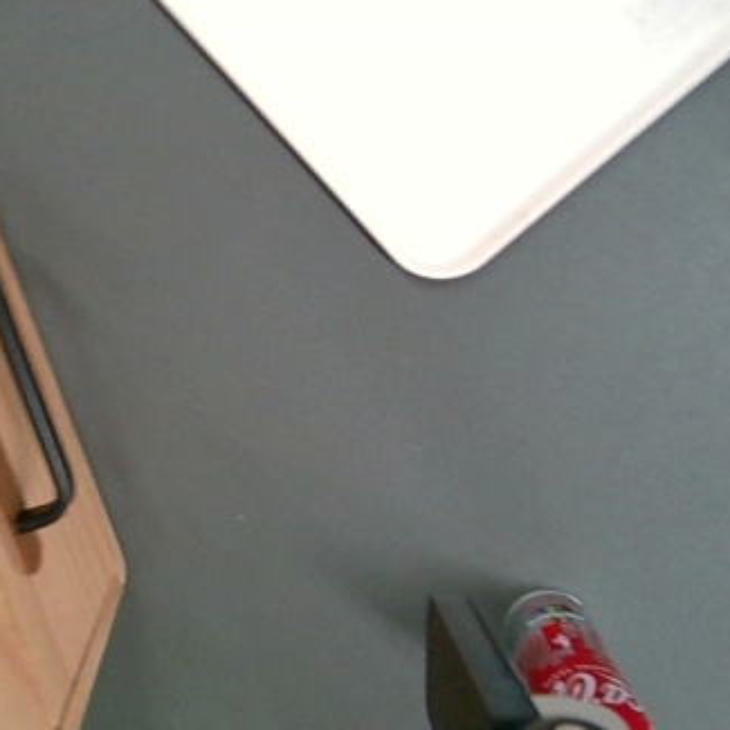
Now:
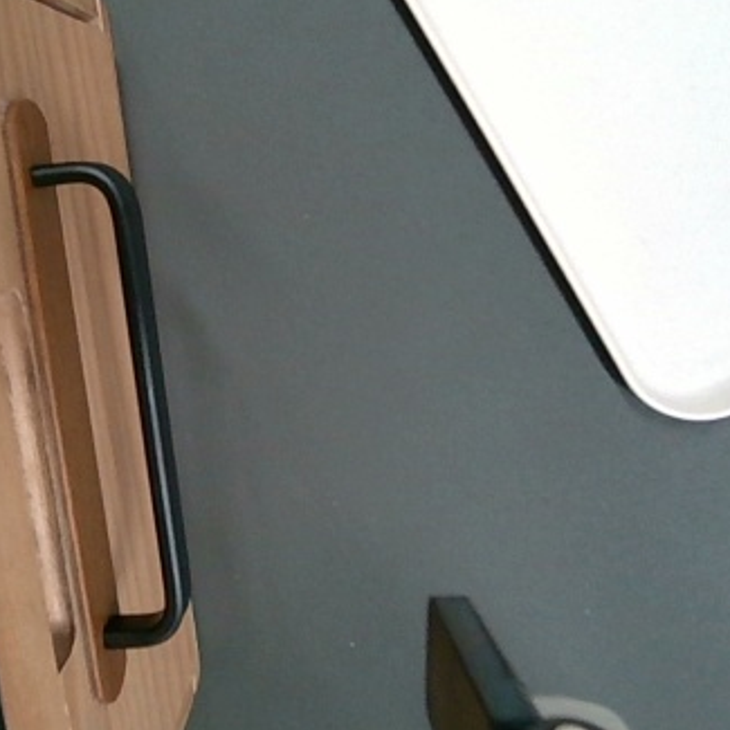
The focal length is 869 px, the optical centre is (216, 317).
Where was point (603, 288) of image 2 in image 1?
[364, 190]
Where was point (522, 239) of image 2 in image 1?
[294, 164]
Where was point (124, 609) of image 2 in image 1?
[30, 504]
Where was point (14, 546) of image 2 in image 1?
out of view
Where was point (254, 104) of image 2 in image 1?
[63, 100]
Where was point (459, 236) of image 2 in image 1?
[246, 172]
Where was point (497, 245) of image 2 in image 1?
[277, 173]
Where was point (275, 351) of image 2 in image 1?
[125, 294]
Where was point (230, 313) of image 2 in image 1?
[82, 271]
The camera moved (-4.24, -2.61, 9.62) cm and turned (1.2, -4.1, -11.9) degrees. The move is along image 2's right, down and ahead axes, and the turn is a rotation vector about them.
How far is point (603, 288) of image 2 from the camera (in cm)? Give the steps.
Same point in image 1: (364, 190)
Lens distortion: small
Corrected for the turn = (364, 190) rotated by (-1.2, 4.1, 11.9) degrees = (450, 247)
Disparity in x = 450 - 603 = -153 px
Pixels from centre = 450 - 216 = 234 px
Depth = (focal length * move right - pixels from centre * move ahead) / disparity = (869 * (-4.24) - 234 * 9.62) / (-153) = (-3684.56 - 2251.08) / (-153) = -5935.64 / (-153) = 38.8 cm
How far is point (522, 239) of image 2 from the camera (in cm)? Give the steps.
Same point in image 1: (294, 164)
Lens distortion: small
Corrected for the turn = (294, 164) rotated by (-1.2, 4.1, 11.9) degrees = (385, 207)
Disparity in x = 385 - 522 = -137 px
Pixels from centre = 385 - 216 = 169 px
Depth = (focal length * move right - pixels from centre * move ahead) / disparity = (869 * (-4.24) - 169 * 9.62) / (-137) = (-3684.56 - 1625.78) / (-137) = -5310.34 / (-137) = 38.8 cm
